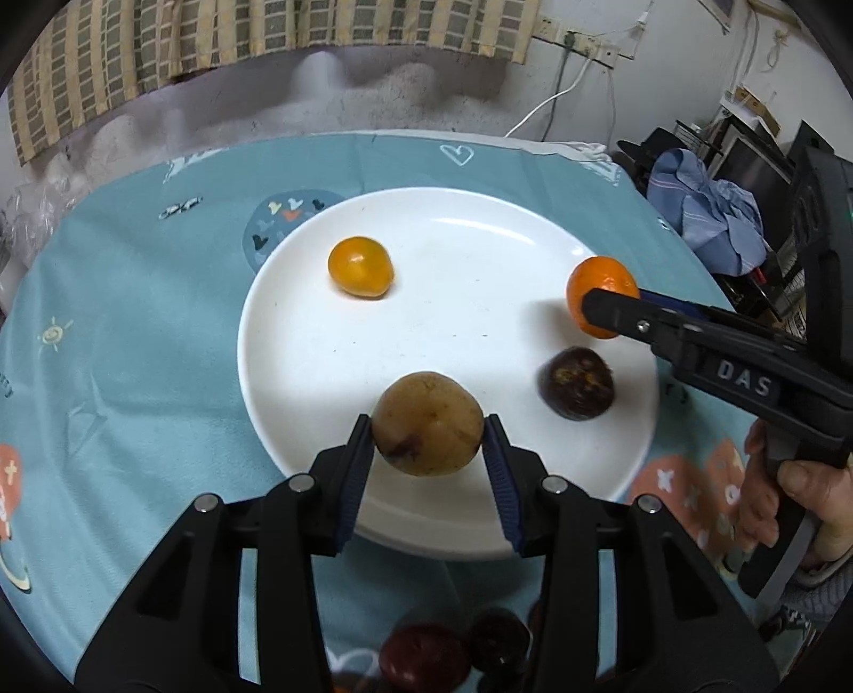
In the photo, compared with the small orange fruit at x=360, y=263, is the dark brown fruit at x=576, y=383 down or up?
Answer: Down
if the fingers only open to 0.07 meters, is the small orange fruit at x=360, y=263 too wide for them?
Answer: No
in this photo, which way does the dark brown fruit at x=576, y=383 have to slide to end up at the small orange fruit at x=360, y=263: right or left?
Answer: Left
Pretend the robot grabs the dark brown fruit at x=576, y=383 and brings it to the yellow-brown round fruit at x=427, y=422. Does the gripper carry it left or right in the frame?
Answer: Left
